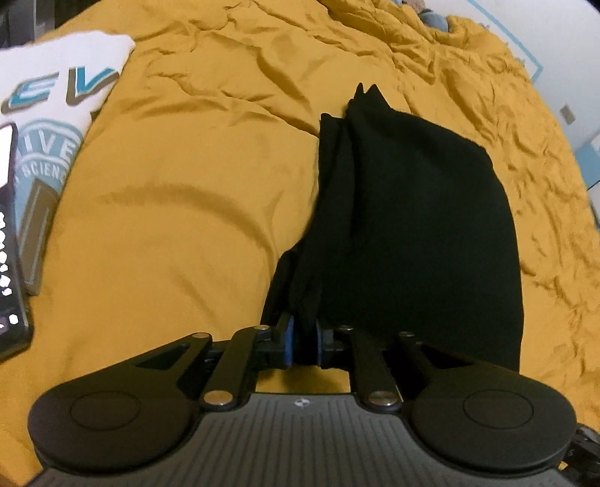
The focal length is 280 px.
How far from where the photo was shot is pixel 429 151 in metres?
0.280

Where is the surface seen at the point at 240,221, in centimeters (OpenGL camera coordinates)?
(-3.9, 1.8, -17.5)

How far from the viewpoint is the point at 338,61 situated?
0.376 m

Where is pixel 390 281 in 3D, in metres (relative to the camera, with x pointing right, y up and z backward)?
(0.064, -0.023, -0.193)

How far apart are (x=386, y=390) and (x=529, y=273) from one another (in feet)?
1.545

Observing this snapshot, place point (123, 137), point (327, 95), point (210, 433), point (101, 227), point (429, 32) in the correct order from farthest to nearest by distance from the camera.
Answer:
point (429, 32), point (327, 95), point (123, 137), point (101, 227), point (210, 433)

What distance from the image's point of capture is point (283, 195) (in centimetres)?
20.5

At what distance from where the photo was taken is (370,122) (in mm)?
280

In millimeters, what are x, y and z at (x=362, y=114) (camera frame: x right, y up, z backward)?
(69, 152, -285)

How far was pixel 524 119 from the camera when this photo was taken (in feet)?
1.898

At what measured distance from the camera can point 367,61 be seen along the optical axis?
45.1cm

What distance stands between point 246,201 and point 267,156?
0.183 feet

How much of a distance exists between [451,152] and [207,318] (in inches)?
12.33

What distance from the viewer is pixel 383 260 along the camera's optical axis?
20.0 cm

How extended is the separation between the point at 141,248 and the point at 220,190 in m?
0.069

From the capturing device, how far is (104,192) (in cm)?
15.2

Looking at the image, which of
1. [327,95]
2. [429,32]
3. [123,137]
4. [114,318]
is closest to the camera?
[114,318]

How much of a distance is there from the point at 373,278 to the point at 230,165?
0.135 metres

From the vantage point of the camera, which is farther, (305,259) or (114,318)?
(305,259)

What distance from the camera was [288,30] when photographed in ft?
1.189

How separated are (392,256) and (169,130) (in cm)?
20.8

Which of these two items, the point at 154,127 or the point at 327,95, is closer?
the point at 154,127

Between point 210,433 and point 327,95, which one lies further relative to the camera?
point 327,95
